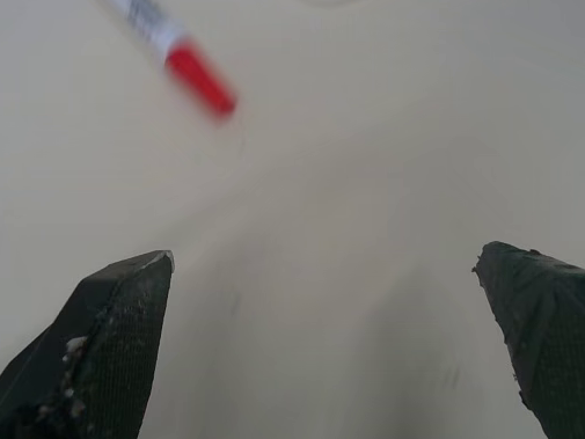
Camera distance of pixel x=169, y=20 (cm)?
15.7 centimetres

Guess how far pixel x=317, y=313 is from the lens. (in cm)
12.9 centimetres

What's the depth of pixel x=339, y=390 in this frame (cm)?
11.9 centimetres

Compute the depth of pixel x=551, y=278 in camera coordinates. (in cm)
7.6 centimetres

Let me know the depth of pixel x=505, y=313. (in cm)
9.1 centimetres

